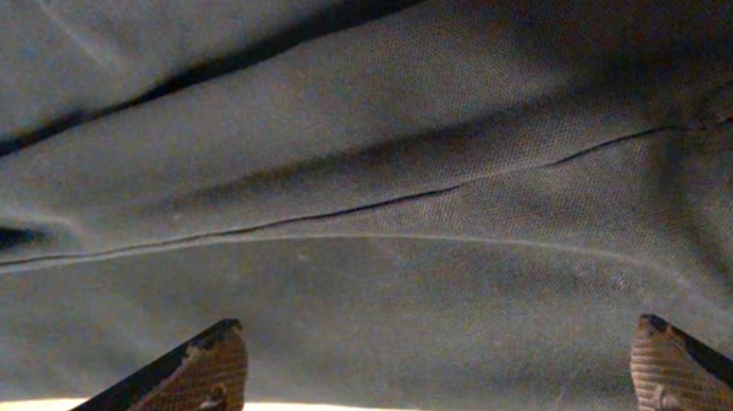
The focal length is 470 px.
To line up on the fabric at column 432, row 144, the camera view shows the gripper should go up.
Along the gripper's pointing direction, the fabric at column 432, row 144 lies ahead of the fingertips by 65 mm.
